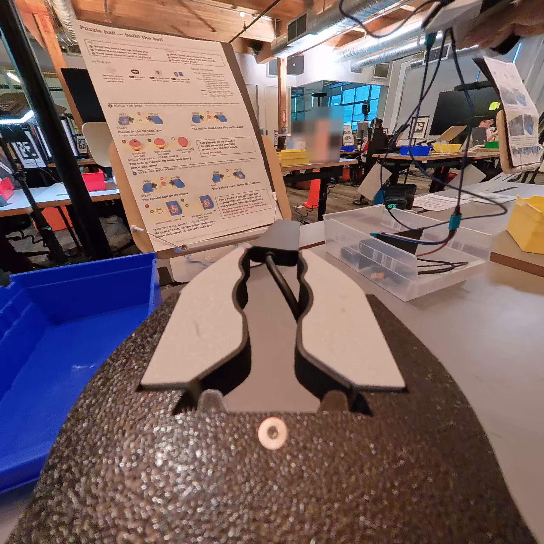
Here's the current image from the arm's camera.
Pixel (272, 370) further away than the propped instruction sheet @ (176, 136)?
No
Which is the far one, pixel (204, 267) or pixel (39, 208)?
pixel (39, 208)
distance camera pixel (300, 405)
(Unit: cm) Just the number.
28.4
Please report the distance between the lens and pixel (349, 263). (Unit: cm) Just the number.
57.3
Of pixel (497, 353) and pixel (537, 237), which one is farther from the camera?
pixel (537, 237)
How far from pixel (204, 267) is the propped instruction sheet @ (176, 136) in cm? Just the number.
28.6
how far is it pixel (300, 405) to pixel (349, 263)
(Unit: cm) Just the number.
37.6
